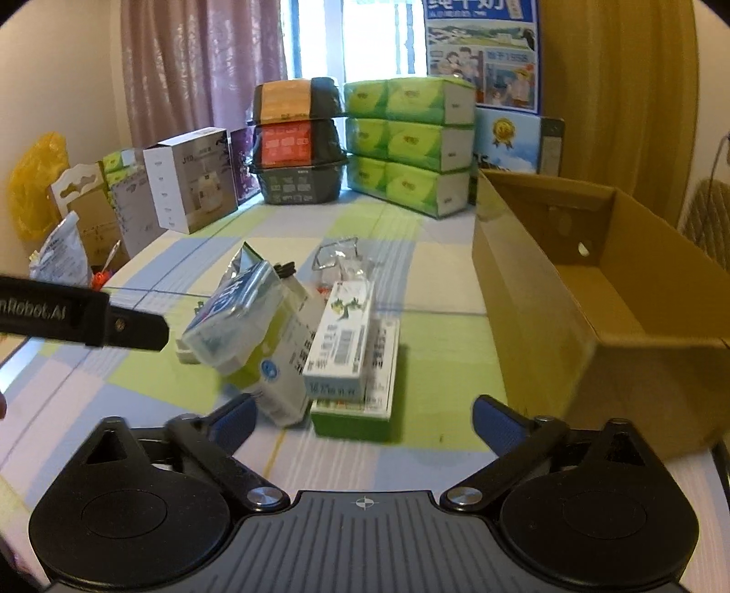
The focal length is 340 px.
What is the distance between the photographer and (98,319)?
0.323 feet

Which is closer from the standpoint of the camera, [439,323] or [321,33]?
[439,323]

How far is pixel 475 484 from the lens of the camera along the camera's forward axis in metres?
0.060

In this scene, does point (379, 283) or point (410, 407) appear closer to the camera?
point (410, 407)

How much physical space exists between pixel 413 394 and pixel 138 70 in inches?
84.54

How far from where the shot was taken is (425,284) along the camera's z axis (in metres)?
0.412

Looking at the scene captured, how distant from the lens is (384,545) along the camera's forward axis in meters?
0.046

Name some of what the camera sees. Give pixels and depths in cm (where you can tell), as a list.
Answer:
- barcode [342,337]: 25.0 cm
- open brown cardboard box [570,310]: 15.2 cm
- green-edged box [356,410]: 22.7 cm
- clear plastic holder [335,257]
- blue-labelled clear pack [237,310]

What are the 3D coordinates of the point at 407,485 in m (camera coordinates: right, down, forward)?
(0.029, 0.114, 0.208)

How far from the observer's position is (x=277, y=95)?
53.9 centimetres

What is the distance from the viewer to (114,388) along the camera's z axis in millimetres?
279

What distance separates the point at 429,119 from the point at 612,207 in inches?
12.54

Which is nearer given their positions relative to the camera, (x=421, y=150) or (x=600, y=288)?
(x=600, y=288)

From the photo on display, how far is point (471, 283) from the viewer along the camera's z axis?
0.412m

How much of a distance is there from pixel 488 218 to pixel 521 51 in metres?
0.403

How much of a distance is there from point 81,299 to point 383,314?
0.994ft

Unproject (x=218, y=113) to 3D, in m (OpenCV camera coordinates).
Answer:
(-0.705, -0.983, 1.344)

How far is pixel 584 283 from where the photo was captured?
15.72 inches
